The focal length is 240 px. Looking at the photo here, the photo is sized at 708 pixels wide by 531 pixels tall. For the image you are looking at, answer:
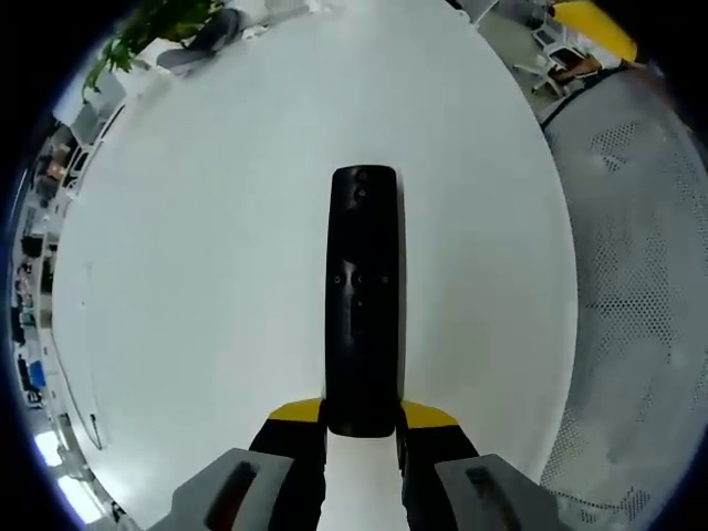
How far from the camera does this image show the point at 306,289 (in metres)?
0.131

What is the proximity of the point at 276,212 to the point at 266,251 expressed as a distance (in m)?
0.026

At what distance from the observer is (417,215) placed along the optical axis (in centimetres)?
13.2

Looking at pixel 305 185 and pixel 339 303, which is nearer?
pixel 339 303

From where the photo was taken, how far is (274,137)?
0.144 meters

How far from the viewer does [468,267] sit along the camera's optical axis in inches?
5.00

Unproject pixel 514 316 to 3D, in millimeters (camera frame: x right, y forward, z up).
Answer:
(91, 122, -20)

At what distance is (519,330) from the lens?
121mm

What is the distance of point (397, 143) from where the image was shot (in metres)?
0.137

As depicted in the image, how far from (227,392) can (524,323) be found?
20.0 centimetres

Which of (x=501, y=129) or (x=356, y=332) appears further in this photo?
(x=501, y=129)

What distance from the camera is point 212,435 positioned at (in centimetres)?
12.4

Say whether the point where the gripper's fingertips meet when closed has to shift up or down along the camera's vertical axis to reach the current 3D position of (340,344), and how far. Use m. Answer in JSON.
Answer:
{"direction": "up", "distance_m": 0.022}

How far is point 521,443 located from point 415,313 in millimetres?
131

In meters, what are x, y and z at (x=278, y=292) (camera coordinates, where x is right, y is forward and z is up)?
(-0.052, 0.131, -0.005)

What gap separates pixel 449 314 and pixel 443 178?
85mm

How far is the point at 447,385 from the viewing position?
121 millimetres

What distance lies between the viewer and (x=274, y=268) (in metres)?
0.133

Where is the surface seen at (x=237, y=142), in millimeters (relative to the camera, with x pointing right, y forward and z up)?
(-108, 146, 119)

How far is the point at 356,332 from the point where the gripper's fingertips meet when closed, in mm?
33

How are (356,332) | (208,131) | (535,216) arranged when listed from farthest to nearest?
1. (208,131)
2. (535,216)
3. (356,332)

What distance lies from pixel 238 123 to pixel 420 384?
0.820 ft

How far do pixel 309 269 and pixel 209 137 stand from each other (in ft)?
0.570

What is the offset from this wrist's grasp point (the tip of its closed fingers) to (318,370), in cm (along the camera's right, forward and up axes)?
(-2.5, 0.1, 0.2)

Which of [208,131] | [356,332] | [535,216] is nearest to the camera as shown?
[356,332]

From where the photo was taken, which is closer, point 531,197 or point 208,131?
point 531,197

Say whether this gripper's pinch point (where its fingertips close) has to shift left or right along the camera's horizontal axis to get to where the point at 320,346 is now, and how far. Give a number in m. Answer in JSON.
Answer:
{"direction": "left", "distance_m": 0.023}
